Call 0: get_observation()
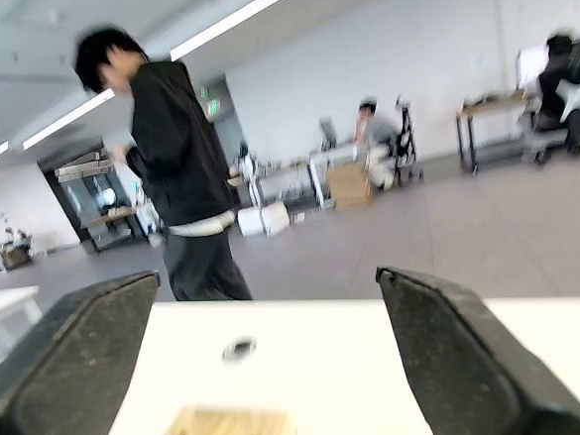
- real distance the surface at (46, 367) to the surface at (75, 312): 1.2cm
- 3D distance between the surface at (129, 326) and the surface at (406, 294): 7.5cm
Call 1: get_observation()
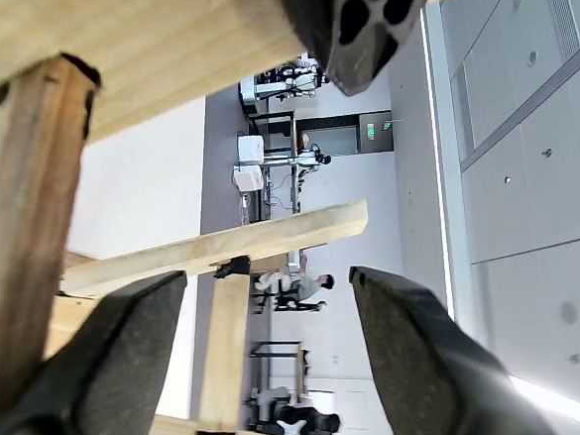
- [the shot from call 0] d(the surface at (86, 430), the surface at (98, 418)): 0.3cm
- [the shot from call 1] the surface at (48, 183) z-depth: 6.8cm
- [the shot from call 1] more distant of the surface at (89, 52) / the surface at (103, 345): The surface at (89, 52)
